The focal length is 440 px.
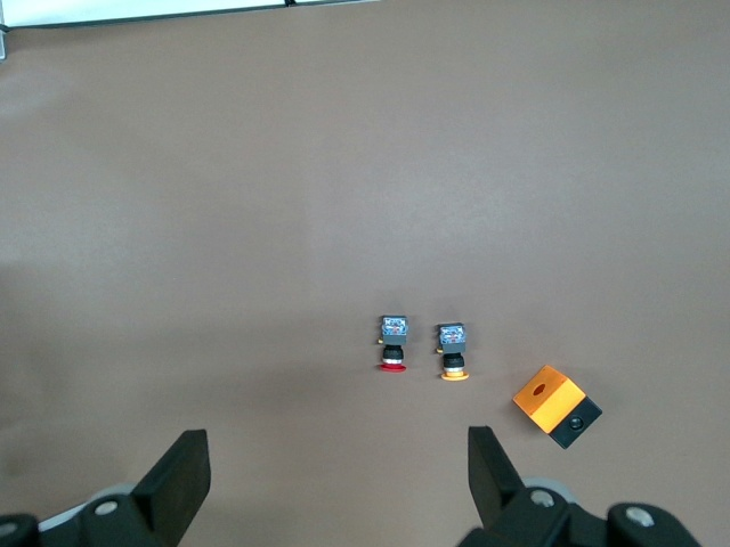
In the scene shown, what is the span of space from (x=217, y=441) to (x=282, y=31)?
0.60 meters

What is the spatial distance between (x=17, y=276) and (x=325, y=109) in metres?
0.51

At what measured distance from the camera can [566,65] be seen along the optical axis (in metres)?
0.61

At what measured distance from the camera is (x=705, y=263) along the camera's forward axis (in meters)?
0.63

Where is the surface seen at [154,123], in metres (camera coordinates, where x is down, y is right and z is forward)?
(-0.217, -0.305, 0.627)

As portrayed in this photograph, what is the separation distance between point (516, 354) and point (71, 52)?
0.77 meters

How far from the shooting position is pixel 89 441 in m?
0.65

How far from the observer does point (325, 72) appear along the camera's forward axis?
2.030 ft

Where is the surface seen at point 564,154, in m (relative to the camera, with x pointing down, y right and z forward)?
(-0.171, 0.278, 0.621)

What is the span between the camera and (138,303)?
0.64 metres

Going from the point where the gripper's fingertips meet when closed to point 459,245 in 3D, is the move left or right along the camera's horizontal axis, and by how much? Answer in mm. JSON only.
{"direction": "right", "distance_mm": 141}

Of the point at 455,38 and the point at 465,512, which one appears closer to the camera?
the point at 455,38

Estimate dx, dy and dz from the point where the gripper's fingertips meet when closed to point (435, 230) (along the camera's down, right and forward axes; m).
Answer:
(-0.123, 0.107, 0.467)

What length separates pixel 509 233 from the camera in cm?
62.9

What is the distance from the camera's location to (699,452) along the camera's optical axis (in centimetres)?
64.2

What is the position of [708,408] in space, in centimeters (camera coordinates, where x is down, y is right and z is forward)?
(19.5, 49.8, 63.8)

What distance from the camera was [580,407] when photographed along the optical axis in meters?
0.57

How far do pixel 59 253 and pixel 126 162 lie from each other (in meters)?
0.17

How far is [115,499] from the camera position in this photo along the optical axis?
4.24 inches

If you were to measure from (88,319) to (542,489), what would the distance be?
703mm

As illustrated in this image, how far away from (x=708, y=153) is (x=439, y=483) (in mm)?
612

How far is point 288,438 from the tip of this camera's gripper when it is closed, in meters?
0.53

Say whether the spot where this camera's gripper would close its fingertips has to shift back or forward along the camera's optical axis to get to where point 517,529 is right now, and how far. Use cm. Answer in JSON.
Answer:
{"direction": "back", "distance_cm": 7.1}
